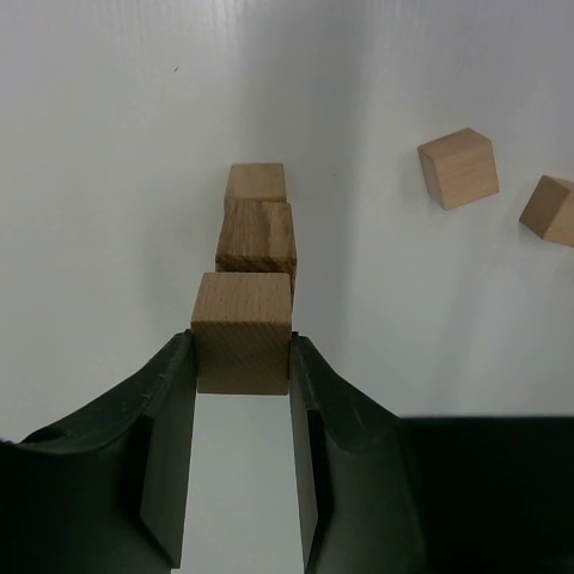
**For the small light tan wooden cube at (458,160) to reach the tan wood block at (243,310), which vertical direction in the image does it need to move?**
down

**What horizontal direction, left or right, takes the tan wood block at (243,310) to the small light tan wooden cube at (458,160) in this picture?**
right

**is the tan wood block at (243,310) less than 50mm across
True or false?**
true

